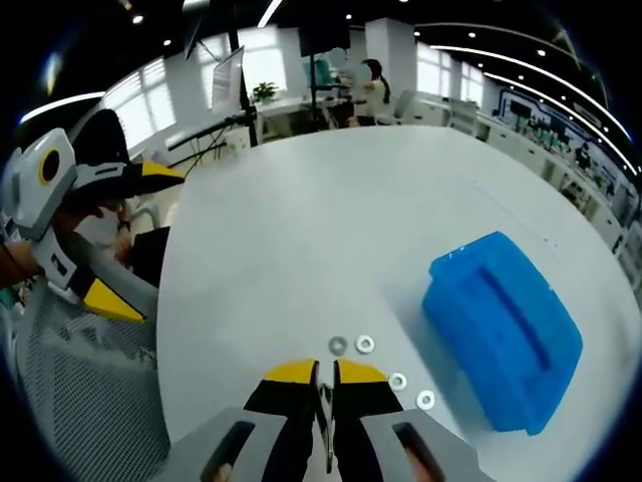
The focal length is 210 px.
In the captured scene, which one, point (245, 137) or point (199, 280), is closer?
point (199, 280)

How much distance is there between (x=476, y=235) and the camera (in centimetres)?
24.2

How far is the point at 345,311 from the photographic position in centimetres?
18.6

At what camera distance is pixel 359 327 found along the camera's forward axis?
17.4 centimetres

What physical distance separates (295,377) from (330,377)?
0.079 metres

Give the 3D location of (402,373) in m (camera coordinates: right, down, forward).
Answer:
(0.063, 0.090, 0.143)

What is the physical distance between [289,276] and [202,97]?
172.94 inches

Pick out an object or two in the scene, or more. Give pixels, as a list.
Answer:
- container (508, 326)
- tweezers (326, 417)

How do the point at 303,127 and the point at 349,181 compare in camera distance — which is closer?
the point at 349,181

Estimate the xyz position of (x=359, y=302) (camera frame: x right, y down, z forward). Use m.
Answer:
(0.033, 0.041, 0.191)

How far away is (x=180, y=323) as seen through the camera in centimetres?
18.1

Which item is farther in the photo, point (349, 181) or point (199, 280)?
point (349, 181)

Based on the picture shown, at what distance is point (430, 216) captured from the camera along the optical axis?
0.274 metres

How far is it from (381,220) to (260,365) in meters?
0.222

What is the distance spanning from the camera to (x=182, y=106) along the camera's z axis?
250.2cm

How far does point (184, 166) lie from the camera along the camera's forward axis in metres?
3.075

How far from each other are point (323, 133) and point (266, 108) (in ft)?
4.823

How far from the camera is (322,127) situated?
1990mm
